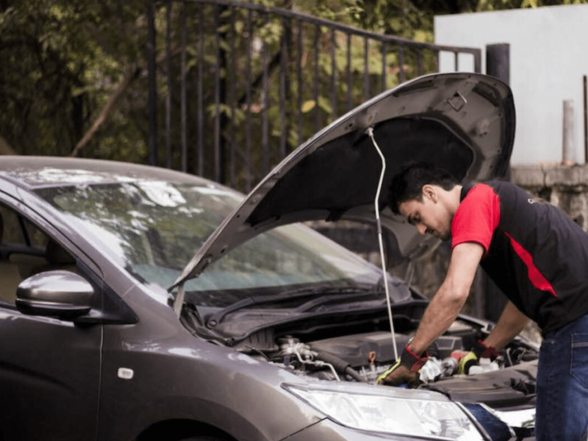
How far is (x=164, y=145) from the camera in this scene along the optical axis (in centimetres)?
1076

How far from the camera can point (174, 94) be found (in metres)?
10.5

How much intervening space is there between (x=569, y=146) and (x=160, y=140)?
4.80 metres

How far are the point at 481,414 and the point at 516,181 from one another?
3.80 metres

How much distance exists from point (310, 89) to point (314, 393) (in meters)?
5.71

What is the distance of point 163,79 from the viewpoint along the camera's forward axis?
35.9 ft

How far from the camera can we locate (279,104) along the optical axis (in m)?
9.03

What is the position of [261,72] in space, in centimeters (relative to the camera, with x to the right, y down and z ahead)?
(-30, -135, 971)

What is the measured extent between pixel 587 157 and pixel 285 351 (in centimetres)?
363

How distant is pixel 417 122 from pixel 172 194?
135cm

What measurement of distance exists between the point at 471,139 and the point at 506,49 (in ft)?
8.52

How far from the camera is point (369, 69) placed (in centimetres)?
854

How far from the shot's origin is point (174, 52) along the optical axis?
10095 millimetres

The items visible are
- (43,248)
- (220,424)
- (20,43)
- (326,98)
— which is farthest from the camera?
(20,43)

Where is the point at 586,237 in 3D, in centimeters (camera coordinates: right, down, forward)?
(109, 6, 396)

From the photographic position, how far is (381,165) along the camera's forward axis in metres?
4.81

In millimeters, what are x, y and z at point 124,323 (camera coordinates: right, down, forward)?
(-652, 397, 4095)

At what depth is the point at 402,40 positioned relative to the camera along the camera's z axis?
296 inches

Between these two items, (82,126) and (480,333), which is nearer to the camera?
(480,333)

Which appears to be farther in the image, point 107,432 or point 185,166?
point 185,166

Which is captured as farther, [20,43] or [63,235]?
[20,43]

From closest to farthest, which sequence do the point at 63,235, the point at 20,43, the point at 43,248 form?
the point at 63,235, the point at 43,248, the point at 20,43

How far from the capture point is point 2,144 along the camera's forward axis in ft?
36.2
